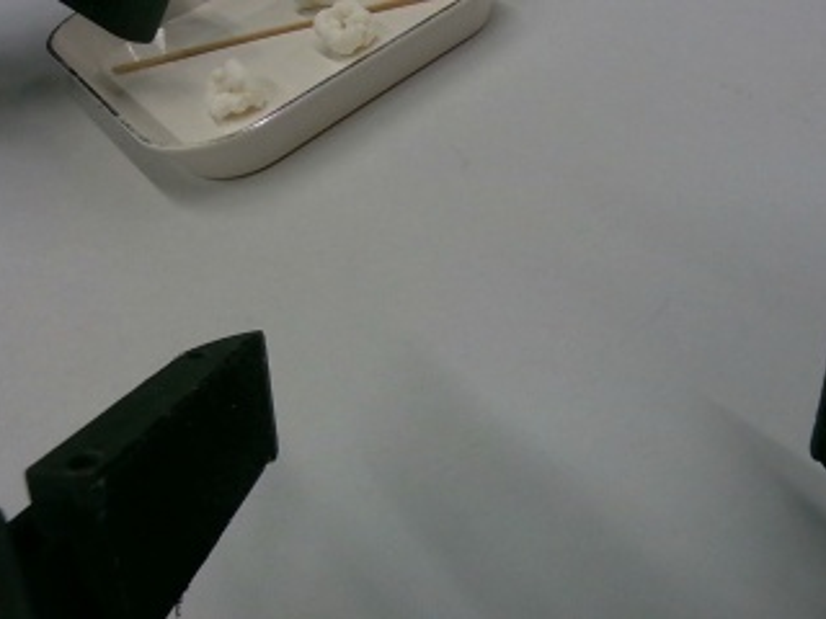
Can the hand, opened 3cm, get around the white lumpy morsel located at x=238, y=96? -> Yes
Depth to the white lumpy morsel located at x=238, y=96, please. Tell me briefly. -> 19.6cm or so.
What distance separates the thin wooden skewer located at x=194, y=50 from the camera? Tell me briefly. -> Approximately 24.0cm.
At what distance from the camera does the white tray located at x=151, y=101 appear? Tell me briefly. -> Maybe 21.9cm.
